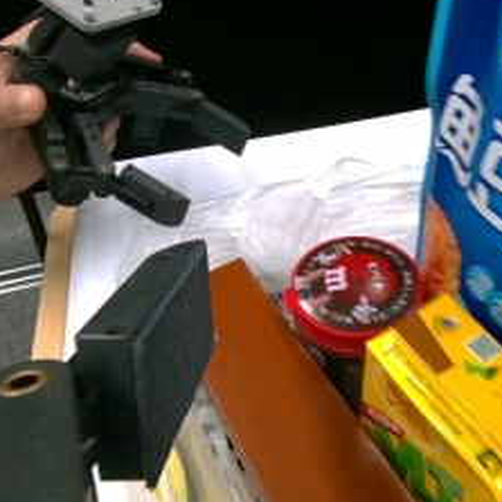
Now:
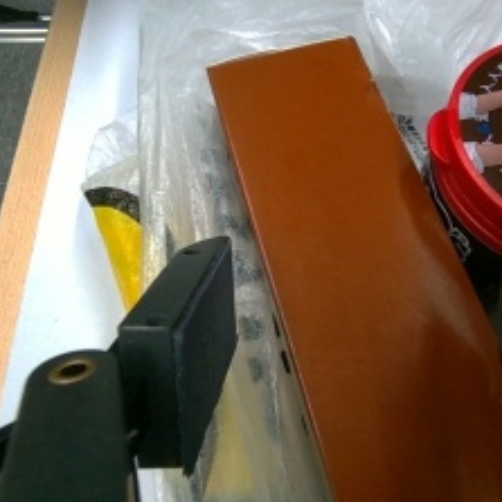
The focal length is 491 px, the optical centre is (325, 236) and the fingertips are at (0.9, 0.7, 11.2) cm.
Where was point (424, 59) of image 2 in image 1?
[281, 258]
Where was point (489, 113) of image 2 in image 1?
[310, 284]
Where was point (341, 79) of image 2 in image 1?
[237, 282]
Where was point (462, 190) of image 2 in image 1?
[306, 326]
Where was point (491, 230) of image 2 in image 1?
[329, 343]
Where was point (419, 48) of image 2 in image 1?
[278, 252]
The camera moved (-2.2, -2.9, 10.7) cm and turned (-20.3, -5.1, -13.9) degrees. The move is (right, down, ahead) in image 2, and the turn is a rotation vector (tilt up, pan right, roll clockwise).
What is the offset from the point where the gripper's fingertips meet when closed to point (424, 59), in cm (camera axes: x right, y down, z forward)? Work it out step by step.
In image 1: (281, 258)
Lens distortion: small
With the camera's turn undone = (281, 258) rotated by (20.3, 5.1, 13.9) degrees = (341, 74)
Disparity in x = 341 − 424 = -83 px
Pixels from centre = 341 − 325 = 16 px
Depth = (focal length × move right − pixels from centre × move ahead) ÷ disparity = (491 × (-2.2) − 16 × 10.7) ÷ (-83) = (-1080.2 − 171.2) ÷ (-83) = -1251.4 ÷ (-83) = 15.1 cm
Right of the camera = (x − centre x) × depth ÷ focal length = (424 − 325) × 15.1 ÷ 491 = 3.0 cm
Down from the camera = (y − centre y) × depth ÷ focal length = (59 − 236) × 15.1 ÷ 491 = -5.4 cm
Offset = (right, down, depth) − fingertips = (3.0, -5.4, 15.1) − (0.9, 0.7, 11.2) = (2.1, -6.1, 3.9) cm
Between the fingers? no
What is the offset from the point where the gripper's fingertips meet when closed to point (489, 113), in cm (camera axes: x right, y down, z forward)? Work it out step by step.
In image 1: (310, 284)
Lens distortion: small
With the camera's turn undone = (310, 284) rotated by (20.3, 5.1, 13.9) degrees = (364, 109)
Disparity in x = 364 − 489 = -125 px
Pixels from centre = 364 − 325 = 39 px
Depth = (focal length × move right − pixels from centre × move ahead) ÷ disparity = (491 × (-2.2) − 39 × 10.7) ÷ (-125) = (-1080.2 − 417.3) ÷ (-125) = -1497.5 ÷ (-125) = 12.0 cm
Right of the camera = (x − centre x) × depth ÷ focal length = (489 − 325) × 12.0 ÷ 491 = 4.0 cm
Down from the camera = (y − centre y) × depth ÷ focal length = (113 − 236) × 12.0 ÷ 491 = -3.0 cm
Offset = (right, down, depth) − fingertips = (4.0, -3.0, 12.0) − (0.9, 0.7, 11.2) = (3.1, -3.7, 0.8) cm
Between the fingers? no
